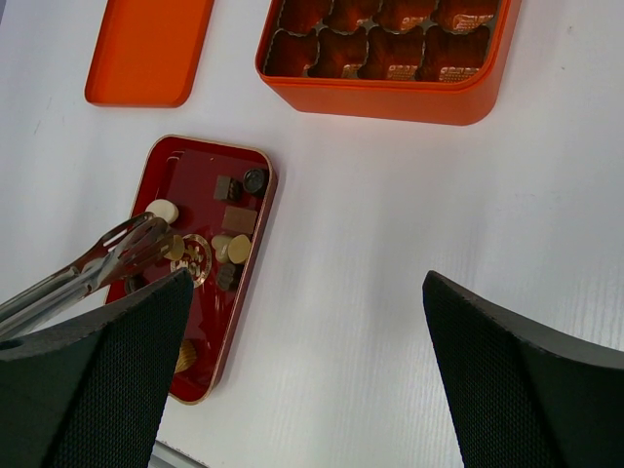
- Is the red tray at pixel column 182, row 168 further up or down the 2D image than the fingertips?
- up
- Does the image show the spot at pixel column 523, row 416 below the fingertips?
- yes
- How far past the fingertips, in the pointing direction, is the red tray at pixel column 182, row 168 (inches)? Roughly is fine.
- 9 inches
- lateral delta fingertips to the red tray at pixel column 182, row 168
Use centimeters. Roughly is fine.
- 14 centimeters left
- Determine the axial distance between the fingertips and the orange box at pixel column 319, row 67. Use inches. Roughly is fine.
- 9 inches
